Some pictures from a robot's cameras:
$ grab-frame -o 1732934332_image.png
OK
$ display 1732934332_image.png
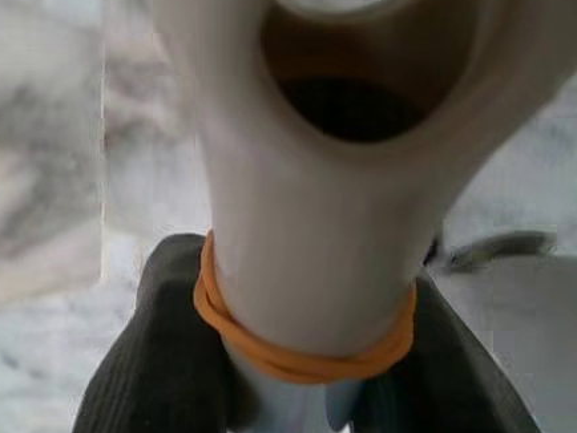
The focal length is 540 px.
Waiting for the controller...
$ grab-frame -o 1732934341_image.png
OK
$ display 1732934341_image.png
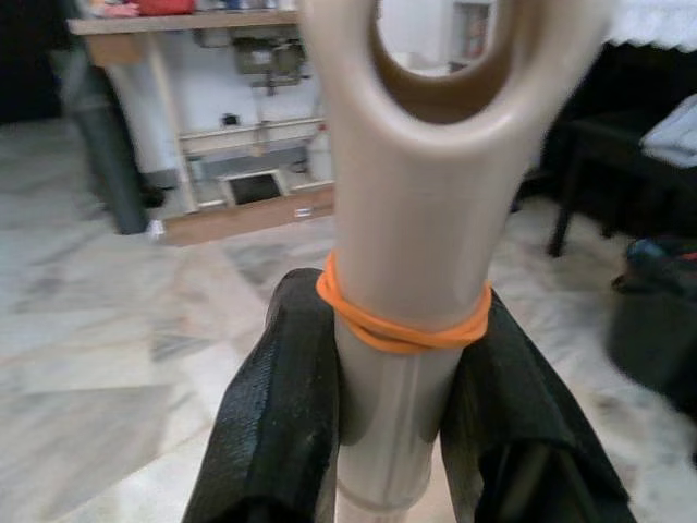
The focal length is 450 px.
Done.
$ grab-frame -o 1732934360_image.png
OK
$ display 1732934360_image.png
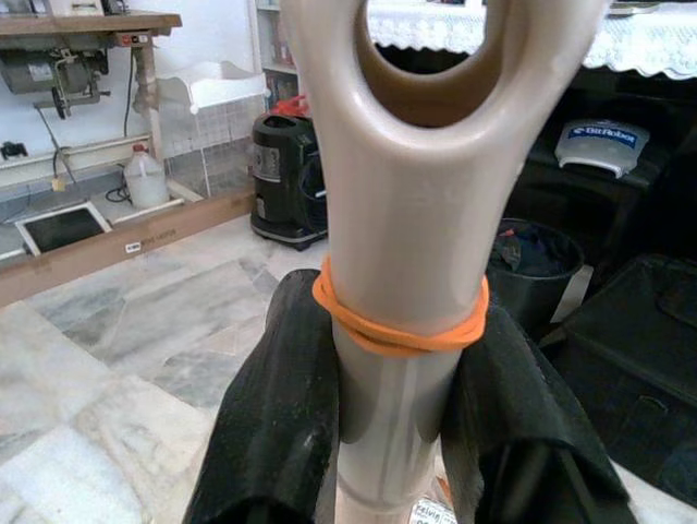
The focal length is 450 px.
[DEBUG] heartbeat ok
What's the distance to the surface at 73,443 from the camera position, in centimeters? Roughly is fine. Estimated at 93 cm.
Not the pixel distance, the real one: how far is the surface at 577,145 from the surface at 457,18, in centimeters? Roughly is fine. That's roughly 47 cm.
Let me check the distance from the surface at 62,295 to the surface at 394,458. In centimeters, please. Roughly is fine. About 154 cm apart.
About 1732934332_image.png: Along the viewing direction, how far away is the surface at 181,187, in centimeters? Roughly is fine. Roughly 65 cm.
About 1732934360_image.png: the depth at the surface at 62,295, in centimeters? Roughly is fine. About 134 cm from the camera.
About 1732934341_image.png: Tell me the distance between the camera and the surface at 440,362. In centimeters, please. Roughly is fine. Estimated at 7 cm.
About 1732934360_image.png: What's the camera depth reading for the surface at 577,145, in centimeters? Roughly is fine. The depth is 104 cm.
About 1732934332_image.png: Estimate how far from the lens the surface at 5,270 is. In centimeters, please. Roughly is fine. Somewhere near 68 cm.
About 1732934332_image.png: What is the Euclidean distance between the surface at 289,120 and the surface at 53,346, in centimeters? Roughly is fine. Around 72 cm, point to point.
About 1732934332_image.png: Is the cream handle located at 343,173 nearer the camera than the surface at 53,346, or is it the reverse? Going with the cream handle located at 343,173.
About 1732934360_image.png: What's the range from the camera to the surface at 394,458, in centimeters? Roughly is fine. About 8 cm from the camera.
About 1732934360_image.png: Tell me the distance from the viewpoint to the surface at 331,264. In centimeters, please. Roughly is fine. 7 cm or so.
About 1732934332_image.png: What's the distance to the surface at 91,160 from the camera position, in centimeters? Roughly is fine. 65 cm from the camera.
